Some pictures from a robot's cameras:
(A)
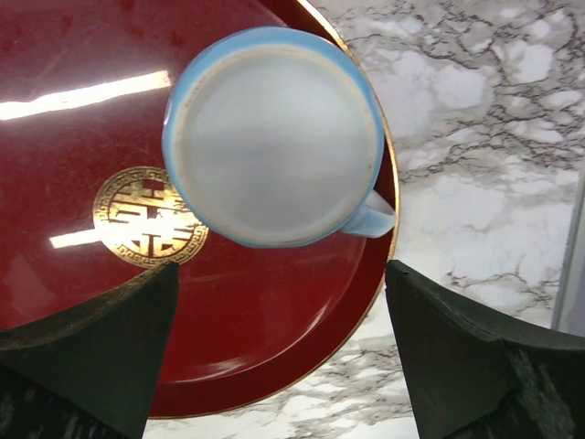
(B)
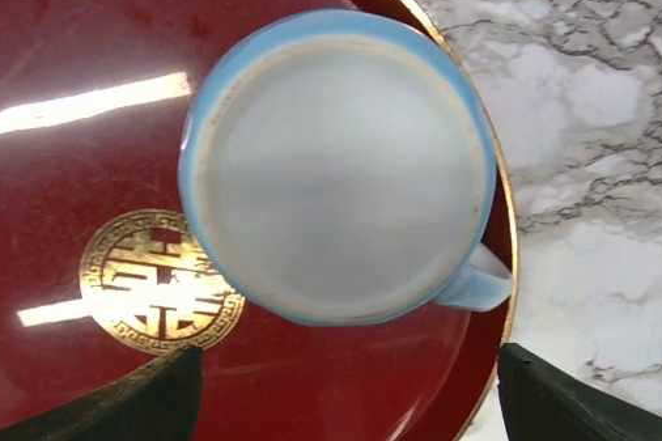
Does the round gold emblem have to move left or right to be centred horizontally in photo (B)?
right
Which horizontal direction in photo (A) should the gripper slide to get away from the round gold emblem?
right
